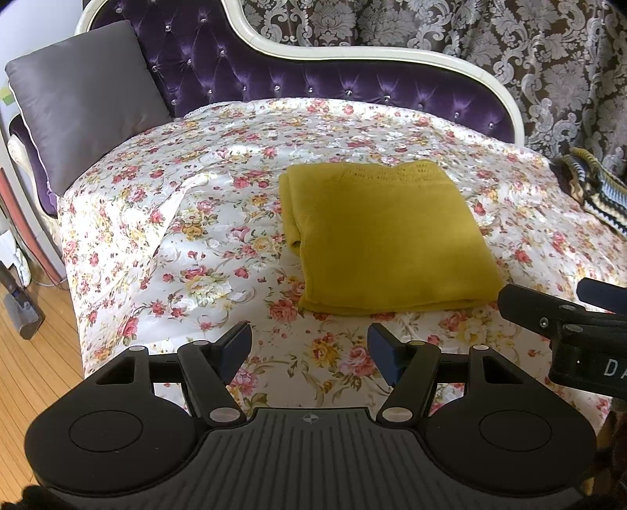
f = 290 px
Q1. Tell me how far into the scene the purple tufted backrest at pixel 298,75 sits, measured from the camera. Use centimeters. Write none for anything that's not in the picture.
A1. 64.5

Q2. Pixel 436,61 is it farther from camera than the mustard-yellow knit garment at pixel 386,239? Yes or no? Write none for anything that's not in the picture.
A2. yes

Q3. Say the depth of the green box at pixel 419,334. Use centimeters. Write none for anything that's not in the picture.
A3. none

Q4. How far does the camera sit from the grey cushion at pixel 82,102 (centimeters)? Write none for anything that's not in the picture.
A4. 39.7

